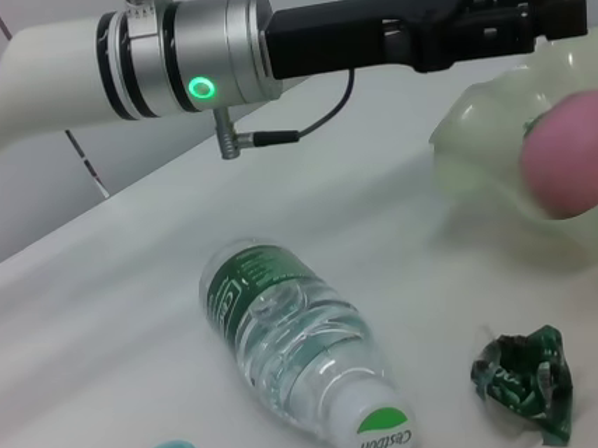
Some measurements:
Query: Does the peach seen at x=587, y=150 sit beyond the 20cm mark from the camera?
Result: yes
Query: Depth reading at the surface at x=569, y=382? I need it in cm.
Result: I'd estimate 33.2cm.
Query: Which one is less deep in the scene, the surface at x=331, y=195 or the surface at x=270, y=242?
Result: The surface at x=270, y=242, by the look of it.
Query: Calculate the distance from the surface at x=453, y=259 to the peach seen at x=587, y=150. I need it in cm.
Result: Approximately 9.6cm.
